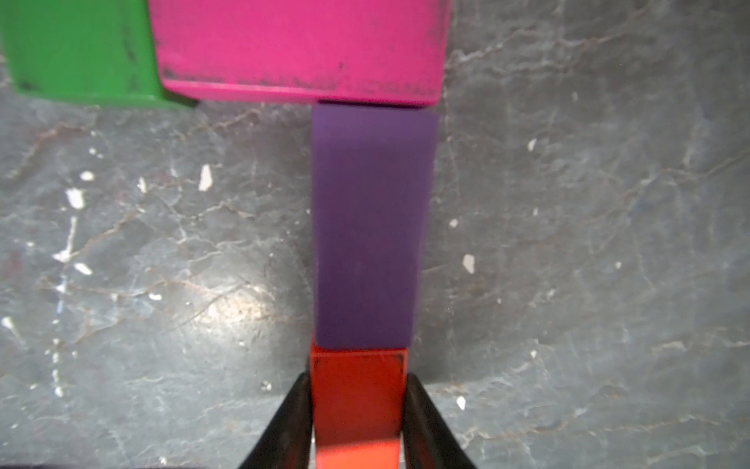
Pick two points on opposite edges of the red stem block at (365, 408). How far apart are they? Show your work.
Physical size ≈ 2.8 cm
Edges: (313, 406), (401, 411)
Size in pixels = sqrt((401 - 313)^2 + (411 - 406)^2) = 88 px
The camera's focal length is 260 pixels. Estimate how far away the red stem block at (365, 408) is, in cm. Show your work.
Distance = focal length * physical size / size in pixels = 260 * 2.8 / 88 = 8.3 cm
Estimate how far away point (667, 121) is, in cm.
7.9
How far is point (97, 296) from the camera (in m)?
0.082
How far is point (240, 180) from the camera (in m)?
0.075
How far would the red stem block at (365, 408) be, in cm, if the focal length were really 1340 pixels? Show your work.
Distance = focal length * physical size / size in pixels = 1340 * 2.8 / 88 = 42.6 cm
